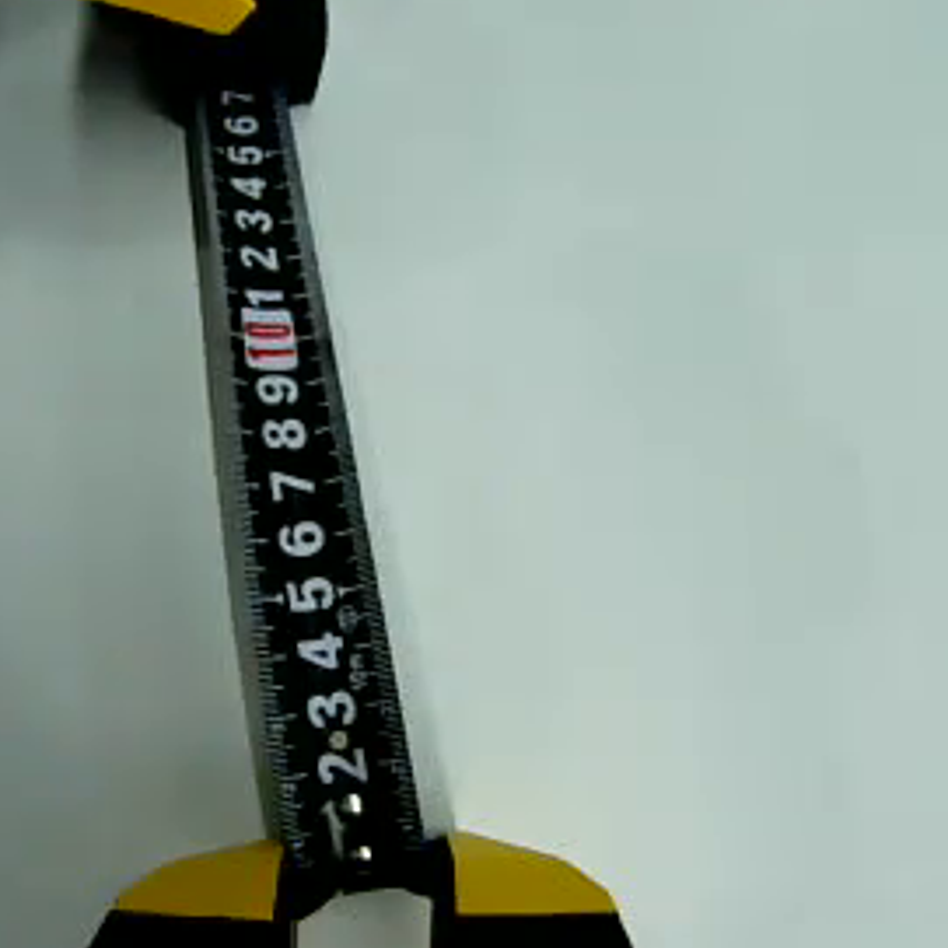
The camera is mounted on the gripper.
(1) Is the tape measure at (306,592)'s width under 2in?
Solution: Yes.
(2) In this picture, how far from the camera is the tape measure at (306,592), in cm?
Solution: 12.2cm.
